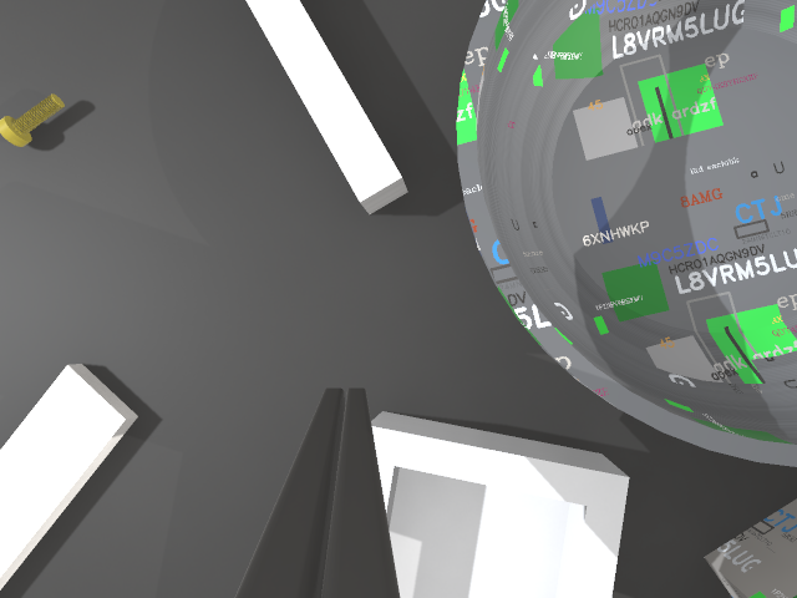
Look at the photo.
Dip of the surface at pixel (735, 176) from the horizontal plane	0 deg
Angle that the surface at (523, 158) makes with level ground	45 deg
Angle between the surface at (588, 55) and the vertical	52 deg
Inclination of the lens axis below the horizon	82 deg
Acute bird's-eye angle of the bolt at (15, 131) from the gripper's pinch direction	33 deg
